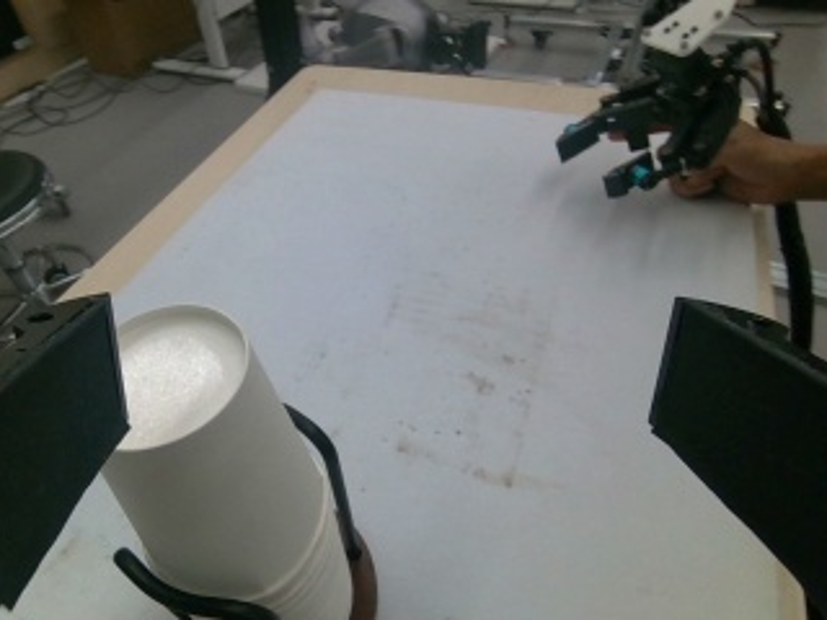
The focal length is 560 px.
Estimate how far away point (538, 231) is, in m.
0.509
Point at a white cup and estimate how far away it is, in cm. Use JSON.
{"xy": [215, 479], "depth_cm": 15.7}
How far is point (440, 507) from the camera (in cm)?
33.1
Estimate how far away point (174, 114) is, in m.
2.213
